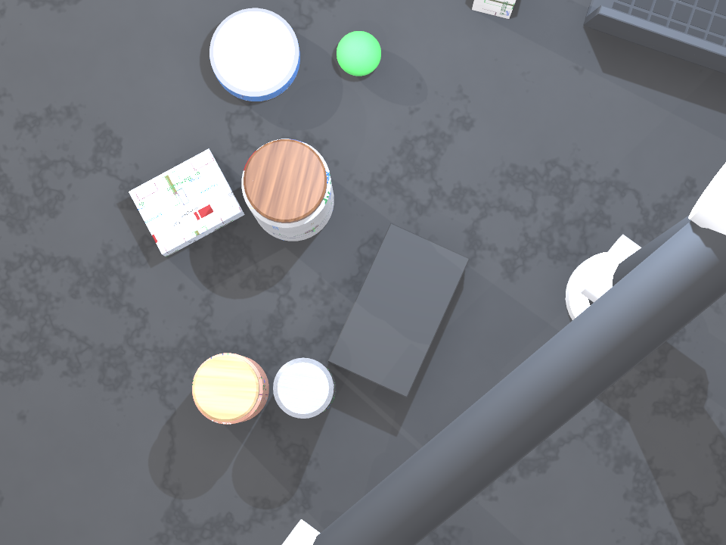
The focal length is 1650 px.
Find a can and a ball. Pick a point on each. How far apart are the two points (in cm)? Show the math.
Can: at (304, 388), depth ≈ 143.4 cm
Ball: at (358, 53), depth ≈ 154.9 cm
Difference in the image plane ≈ 31.0 cm
Depth difference = 154.9 - 143.4 = 11.5 cm
Straight-line distance = √(difference in the image plane² + depth difference²) = √(31.0² + 11.5²) = 33.1 cm
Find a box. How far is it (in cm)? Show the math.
Position in the image: (186, 203)
Edge pixels: (146, 224), (226, 181)
Apparent size = √((226 - 146)² + (224 - 181)²) = 91 px
Physical size ≈ 8.5 cm
Depth = focal length × physical size / apparent size = 1650 × 8.5 / 91 = 154.1 cm
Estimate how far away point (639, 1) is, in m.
1.58
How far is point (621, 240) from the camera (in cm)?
140.1
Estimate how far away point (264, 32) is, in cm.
155.8
